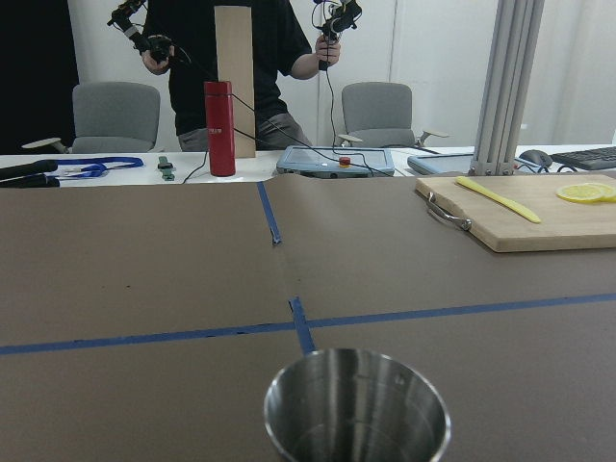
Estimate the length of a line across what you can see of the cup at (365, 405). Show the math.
Real size ≈ 4.8 cm
Endpoints: (264, 405), (444, 405)
Apparent size = 444 - 264 = 180 px
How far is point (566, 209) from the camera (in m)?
0.569
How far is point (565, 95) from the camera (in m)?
2.470
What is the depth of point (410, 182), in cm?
72.7
